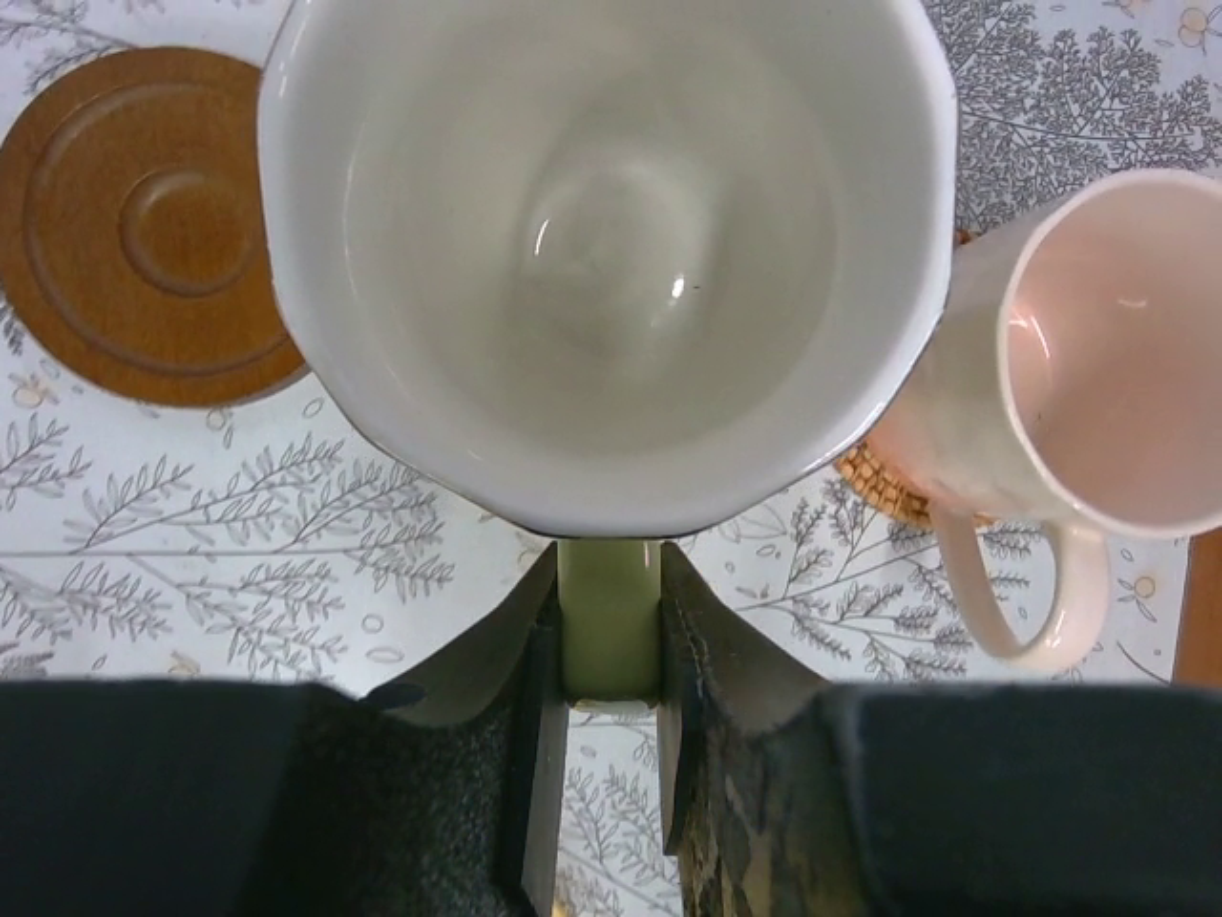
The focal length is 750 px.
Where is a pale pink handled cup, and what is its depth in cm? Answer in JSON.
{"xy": [1058, 405], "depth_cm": 25.7}
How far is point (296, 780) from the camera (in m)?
0.03
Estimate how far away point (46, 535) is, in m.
0.23
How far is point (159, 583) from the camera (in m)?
0.23
